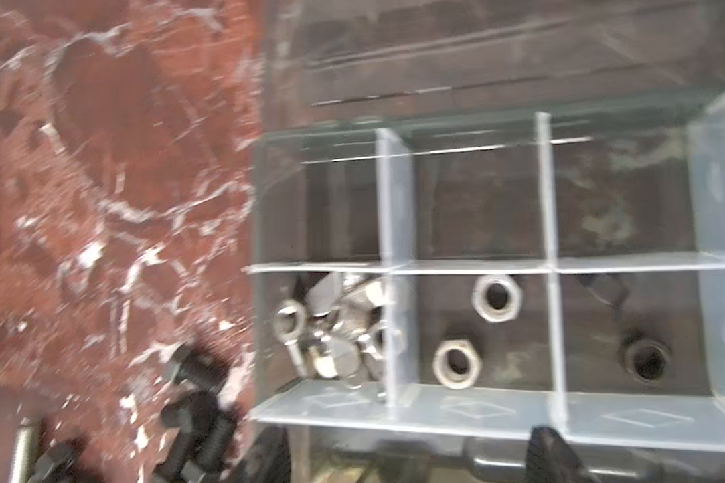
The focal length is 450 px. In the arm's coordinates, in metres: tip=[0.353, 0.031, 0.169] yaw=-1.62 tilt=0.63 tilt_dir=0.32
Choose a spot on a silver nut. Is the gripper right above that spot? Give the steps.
Silver nut: pixel (497, 293)
Where the gripper would land: (481, 321)
Offset right in the image ≈ 0.008 m
Offset up in the image ≈ 0.015 m
Image right, in the arm's axes = (cos(yaw), sin(yaw)) = (cos(-1.62), sin(-1.62)) = (-0.049, -0.999)
Image up, in the arm's axes = (-sin(yaw), cos(yaw)) = (0.999, -0.049)
Move = offset right * image right + offset up * image up = 0.008 * (-0.049, -0.999) + 0.015 * (0.999, -0.049) = (0.015, -0.009) m
New position = tip + move = (0.353, 0.031) + (0.015, -0.009) = (0.368, 0.022) m
Length of the move = sqrt(0.015^2 + (-0.009)^2) = 0.017 m
Lined up (within 0.02 m)? 0.017 < 0.02, so yes
